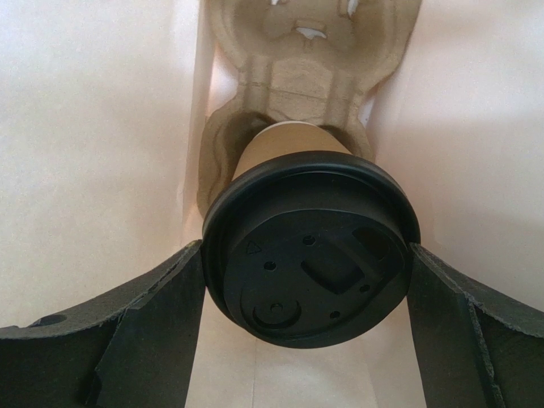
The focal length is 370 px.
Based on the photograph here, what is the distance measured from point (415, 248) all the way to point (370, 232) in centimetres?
2.3

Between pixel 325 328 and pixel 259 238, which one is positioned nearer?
pixel 259 238

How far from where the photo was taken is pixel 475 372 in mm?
81

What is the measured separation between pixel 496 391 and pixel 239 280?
8.2 cm

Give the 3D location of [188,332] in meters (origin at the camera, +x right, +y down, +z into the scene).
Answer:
(-0.027, 0.043, 0.124)

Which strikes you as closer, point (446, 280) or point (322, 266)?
point (446, 280)

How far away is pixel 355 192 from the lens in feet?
0.405

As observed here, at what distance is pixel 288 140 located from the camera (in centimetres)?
17.4

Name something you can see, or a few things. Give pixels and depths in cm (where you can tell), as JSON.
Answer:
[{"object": "paper bag", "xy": [71, 127]}, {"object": "takeout coffee", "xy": [309, 255], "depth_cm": 12.7}, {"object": "pulp cup carrier", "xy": [309, 51]}]

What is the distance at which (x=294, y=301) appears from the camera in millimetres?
138

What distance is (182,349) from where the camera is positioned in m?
0.118

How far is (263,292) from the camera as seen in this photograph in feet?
0.439

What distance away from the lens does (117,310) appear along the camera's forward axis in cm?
8.4

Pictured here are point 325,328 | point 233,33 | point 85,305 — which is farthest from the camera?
point 233,33

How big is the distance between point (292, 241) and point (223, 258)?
25 mm

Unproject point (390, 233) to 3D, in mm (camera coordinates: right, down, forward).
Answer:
(40, 10, 121)

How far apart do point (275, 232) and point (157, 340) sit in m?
0.046

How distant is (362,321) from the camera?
0.143m
